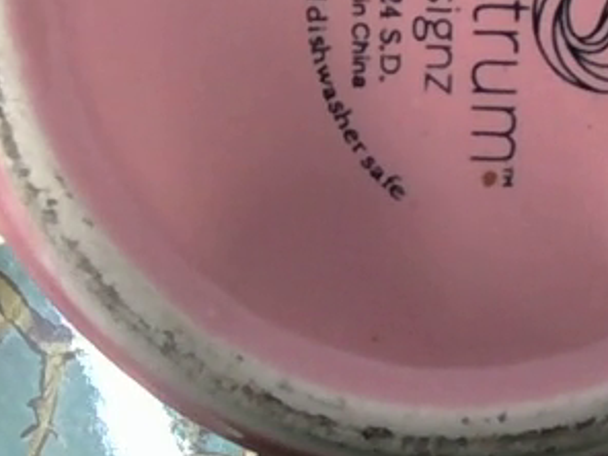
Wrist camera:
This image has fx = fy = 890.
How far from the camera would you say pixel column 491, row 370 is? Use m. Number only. 0.07
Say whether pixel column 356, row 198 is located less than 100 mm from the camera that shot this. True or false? True
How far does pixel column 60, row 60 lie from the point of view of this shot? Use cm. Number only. 7
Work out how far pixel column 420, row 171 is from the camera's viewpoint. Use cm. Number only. 7
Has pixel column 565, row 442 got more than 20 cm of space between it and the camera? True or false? False
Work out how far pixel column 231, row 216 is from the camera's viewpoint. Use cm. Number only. 7
